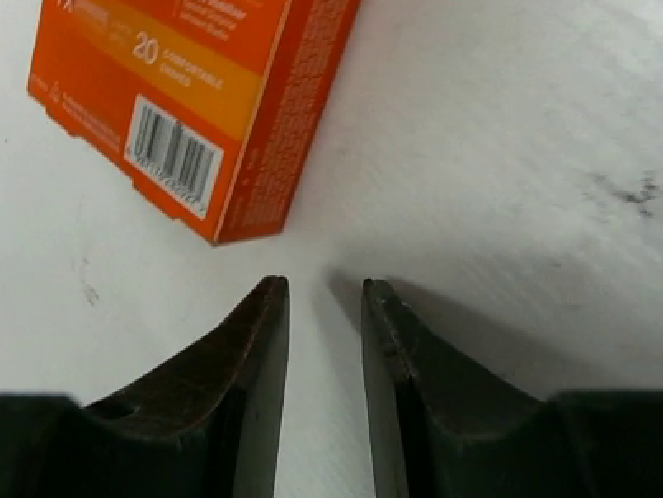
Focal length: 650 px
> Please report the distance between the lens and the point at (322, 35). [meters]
0.140 meters.
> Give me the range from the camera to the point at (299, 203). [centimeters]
16.6 centimeters.
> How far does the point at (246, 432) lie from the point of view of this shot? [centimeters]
7.9 centimeters.
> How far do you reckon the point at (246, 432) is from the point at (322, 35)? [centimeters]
9.2 centimeters.
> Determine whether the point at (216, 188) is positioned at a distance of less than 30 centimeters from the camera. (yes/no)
Yes.
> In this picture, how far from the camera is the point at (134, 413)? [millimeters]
74 millimeters.
